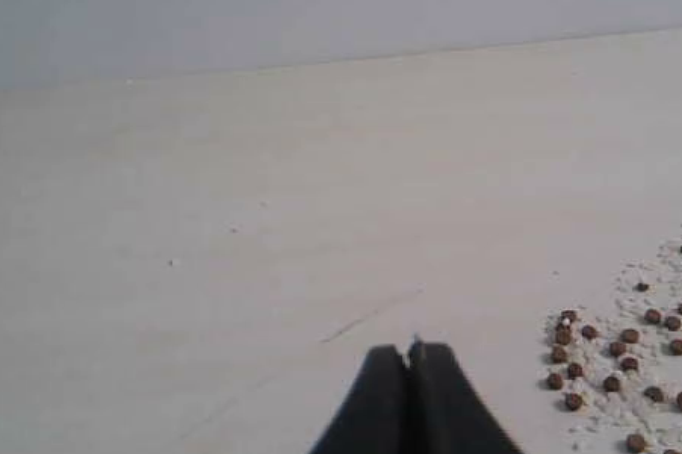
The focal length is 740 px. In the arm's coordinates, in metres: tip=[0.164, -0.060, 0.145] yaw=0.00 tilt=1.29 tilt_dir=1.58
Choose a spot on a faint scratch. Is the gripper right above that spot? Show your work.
Faint scratch: at (374, 312)
Spot straight below the gripper: below the picture
Offset right in the picture ≈ -0.020 m
Offset up in the picture ≈ 0.205 m
Picture right, in the arm's axes = (cos(yaw), sin(yaw)) = (cos(0.00), sin(0.00)) = (1.000, 0.000)
Picture up, in the arm's axes = (-sin(yaw), cos(yaw)) = (0.000, 1.000)
Move = offset right × picture right + offset up × picture up = -0.020 × (1.000, 0.000) + 0.205 × (0.000, 1.000) = (-0.020, 0.205) m
Goal = tip + move = (0.164, -0.060) + (-0.020, 0.205) = (0.144, 0.145) m
Length of the move = √((-0.020)² + 0.205²) = 0.206 m
Lined up (within 0.02 m)? 0.206 ≥ 0.02, so no
